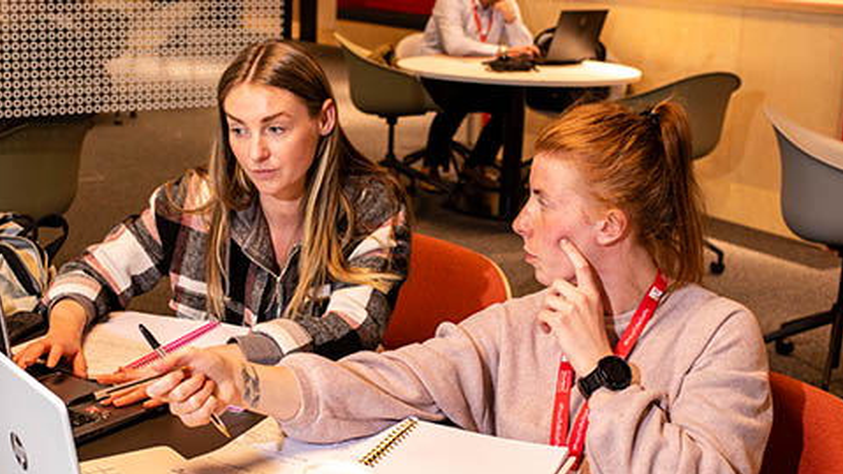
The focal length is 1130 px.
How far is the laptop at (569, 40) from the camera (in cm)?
562.1
